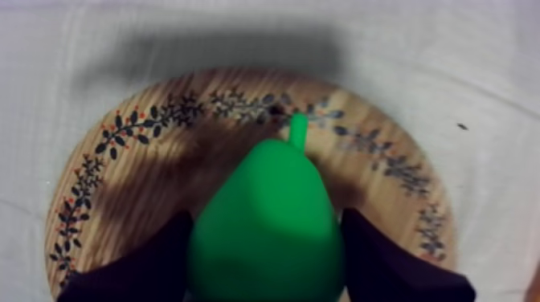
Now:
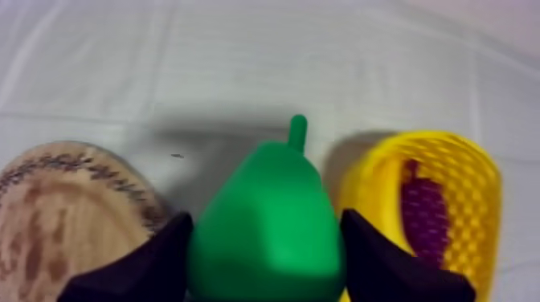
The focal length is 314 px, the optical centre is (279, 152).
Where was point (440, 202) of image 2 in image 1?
out of view
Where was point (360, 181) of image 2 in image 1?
out of view
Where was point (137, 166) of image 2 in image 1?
[411, 137]
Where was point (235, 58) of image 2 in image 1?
[514, 13]
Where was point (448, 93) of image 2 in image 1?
out of view
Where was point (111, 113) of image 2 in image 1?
[368, 39]
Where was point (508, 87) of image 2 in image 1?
out of view
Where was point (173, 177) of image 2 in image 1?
[456, 159]
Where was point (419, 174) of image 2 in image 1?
out of view
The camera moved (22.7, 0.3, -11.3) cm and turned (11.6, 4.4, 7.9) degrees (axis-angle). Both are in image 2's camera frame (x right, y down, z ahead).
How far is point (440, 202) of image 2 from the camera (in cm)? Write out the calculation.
Same point in image 1: out of view, so can't triangulate
Estimated depth ≈ 31.3 cm
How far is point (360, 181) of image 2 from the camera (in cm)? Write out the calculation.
Same point in image 1: out of view, so can't triangulate
Estimated depth ≈ 23.7 cm
